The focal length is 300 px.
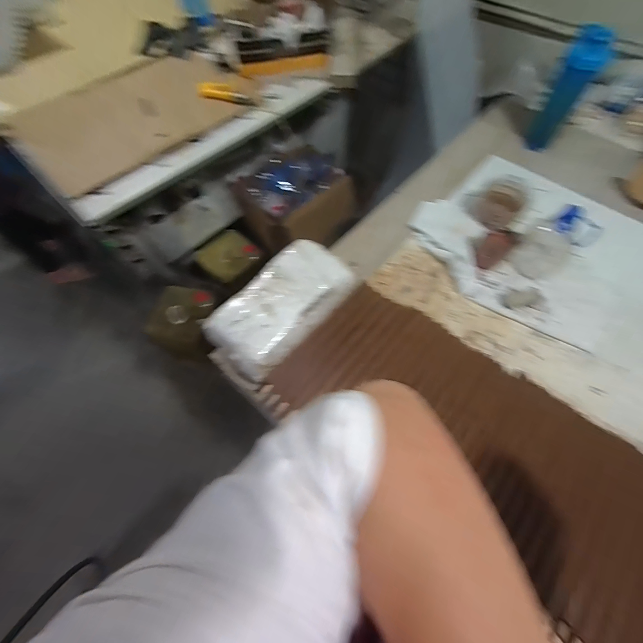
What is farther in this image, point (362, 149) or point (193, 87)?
point (362, 149)

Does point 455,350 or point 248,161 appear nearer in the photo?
point 455,350

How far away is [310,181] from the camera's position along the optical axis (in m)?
1.46

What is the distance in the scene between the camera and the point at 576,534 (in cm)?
37.5

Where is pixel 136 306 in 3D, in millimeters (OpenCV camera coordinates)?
(-1135, -86, 1914)

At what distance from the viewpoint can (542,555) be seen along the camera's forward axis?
1.214 ft

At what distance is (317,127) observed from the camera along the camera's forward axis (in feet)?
5.46

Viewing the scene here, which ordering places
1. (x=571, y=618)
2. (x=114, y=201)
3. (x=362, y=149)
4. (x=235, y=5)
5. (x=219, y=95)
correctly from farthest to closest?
(x=362, y=149) > (x=235, y=5) > (x=219, y=95) > (x=114, y=201) > (x=571, y=618)

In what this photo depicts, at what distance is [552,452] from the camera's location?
0.42 meters

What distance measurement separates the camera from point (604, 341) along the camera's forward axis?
23.19 inches

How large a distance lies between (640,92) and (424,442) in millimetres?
1321

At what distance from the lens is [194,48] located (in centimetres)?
123.1

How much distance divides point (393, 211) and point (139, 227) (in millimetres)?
1043

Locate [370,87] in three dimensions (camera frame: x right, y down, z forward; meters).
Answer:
(0.234, -1.103, 1.478)

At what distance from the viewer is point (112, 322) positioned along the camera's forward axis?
1872 mm

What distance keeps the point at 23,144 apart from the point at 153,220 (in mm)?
396

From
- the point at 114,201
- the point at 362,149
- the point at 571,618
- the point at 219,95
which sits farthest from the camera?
the point at 362,149

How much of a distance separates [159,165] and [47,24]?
100.2 centimetres

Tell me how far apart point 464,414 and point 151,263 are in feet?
4.66

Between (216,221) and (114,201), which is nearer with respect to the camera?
(114,201)

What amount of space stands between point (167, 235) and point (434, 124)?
1.27 metres

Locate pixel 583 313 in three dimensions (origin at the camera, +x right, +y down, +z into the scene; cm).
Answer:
(55.6, -1.5, 62.8)

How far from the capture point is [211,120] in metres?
1.08
